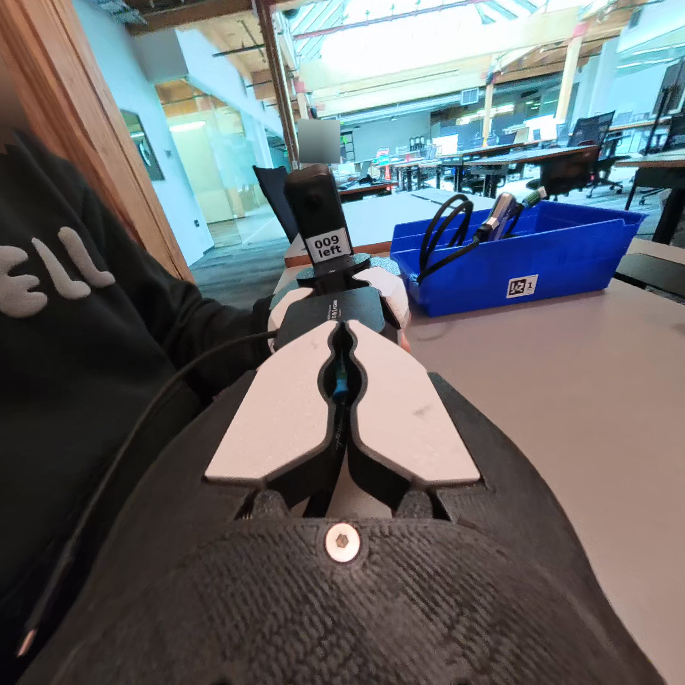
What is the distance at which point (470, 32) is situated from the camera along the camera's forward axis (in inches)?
191.69

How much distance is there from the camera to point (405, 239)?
0.55m

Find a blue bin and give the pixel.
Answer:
(519,259)

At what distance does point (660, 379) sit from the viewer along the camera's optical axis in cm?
26.9

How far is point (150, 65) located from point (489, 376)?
6.08 meters

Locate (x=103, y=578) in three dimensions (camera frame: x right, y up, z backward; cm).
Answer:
(-4.1, -4.0, -4.9)

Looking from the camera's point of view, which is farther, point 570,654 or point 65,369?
point 65,369

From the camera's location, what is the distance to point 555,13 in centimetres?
474.5

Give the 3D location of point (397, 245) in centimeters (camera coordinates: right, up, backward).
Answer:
(10.6, 18.9, -55.7)

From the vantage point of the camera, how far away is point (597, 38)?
497.3 centimetres

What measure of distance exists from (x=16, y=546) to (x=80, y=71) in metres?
0.89

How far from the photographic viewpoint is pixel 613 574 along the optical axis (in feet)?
0.52

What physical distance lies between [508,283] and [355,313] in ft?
1.11

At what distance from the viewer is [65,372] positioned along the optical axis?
0.23m

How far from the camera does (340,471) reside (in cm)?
23.5

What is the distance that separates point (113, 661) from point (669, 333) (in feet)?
1.61

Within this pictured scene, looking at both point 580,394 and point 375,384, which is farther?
point 580,394

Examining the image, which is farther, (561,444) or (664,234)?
(664,234)

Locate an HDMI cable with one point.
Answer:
(340, 389)
